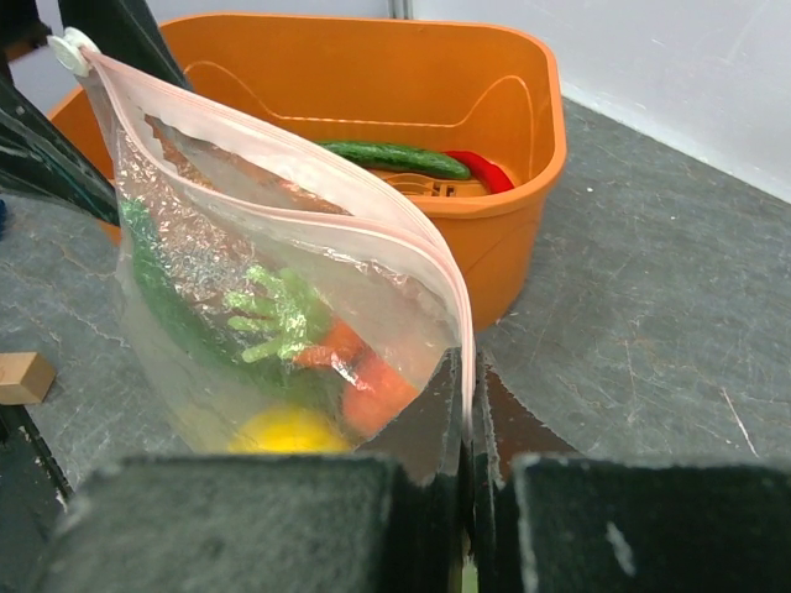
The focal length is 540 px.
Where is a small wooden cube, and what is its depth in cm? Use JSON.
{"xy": [20, 376], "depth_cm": 40.2}
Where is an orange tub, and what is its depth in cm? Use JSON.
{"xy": [431, 85], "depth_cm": 55.4}
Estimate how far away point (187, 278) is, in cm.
17.2
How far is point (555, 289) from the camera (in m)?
0.516
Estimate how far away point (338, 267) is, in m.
0.154
